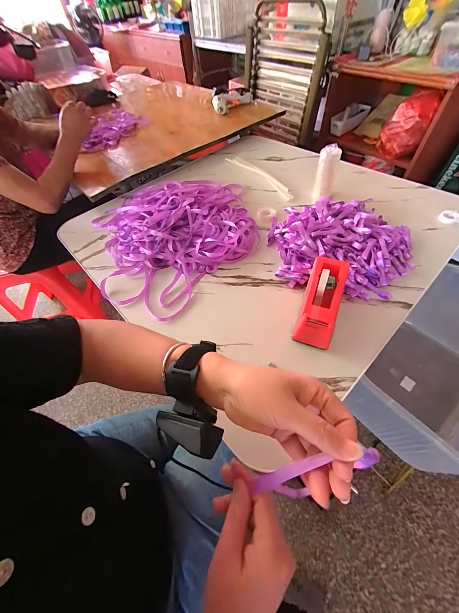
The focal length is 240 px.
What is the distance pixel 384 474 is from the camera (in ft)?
2.905

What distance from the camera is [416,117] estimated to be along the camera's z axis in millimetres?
1171

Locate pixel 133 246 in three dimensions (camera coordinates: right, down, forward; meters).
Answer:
(-0.225, -0.142, 0.553)

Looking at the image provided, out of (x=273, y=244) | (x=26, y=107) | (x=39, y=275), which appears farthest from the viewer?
(x=26, y=107)

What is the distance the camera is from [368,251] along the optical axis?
0.471 meters

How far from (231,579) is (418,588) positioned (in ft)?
3.315

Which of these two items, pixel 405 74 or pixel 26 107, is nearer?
pixel 405 74

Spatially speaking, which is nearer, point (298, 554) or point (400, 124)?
point (298, 554)

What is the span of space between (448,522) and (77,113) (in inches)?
70.41

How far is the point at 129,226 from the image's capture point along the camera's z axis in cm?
57.3

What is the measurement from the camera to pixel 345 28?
1226 mm

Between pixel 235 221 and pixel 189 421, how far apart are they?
1.591 feet

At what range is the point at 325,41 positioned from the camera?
120.9 cm

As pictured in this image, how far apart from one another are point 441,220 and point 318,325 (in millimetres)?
479

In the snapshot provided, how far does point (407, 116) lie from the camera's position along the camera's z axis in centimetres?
118.9

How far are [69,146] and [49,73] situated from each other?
3.279 ft

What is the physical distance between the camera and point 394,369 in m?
0.787

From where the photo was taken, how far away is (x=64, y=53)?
132.9cm

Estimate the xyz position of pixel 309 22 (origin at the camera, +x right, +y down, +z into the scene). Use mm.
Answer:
(428, -1514, 1255)

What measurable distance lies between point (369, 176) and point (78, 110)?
0.892 m

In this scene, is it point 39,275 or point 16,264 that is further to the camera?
point 39,275

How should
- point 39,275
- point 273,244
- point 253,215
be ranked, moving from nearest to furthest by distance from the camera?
point 273,244
point 253,215
point 39,275

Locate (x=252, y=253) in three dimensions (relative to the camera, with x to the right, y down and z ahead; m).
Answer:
(0.053, -0.122, 0.542)
